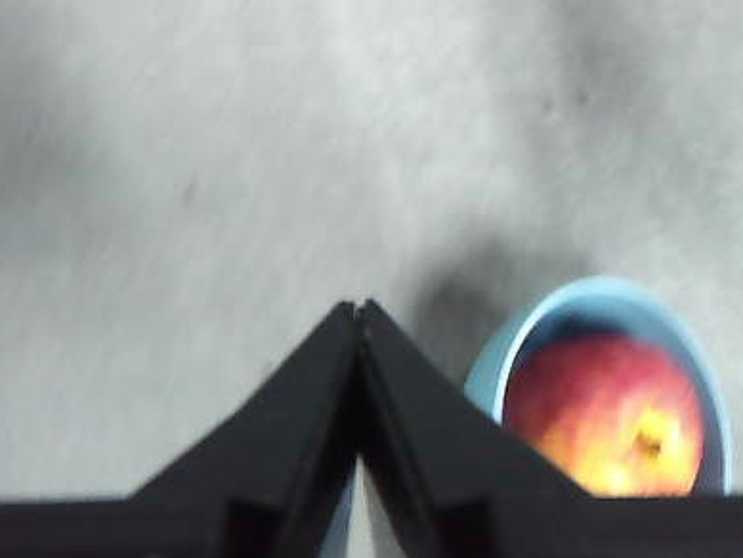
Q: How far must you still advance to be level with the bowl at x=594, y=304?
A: 8.2 inches
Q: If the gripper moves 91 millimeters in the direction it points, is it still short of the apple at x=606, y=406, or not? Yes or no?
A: Yes
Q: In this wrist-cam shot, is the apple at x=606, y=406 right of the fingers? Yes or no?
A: Yes
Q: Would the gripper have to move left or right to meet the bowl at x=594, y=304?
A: Right
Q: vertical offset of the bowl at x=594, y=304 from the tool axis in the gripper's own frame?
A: Down by 4.4 inches
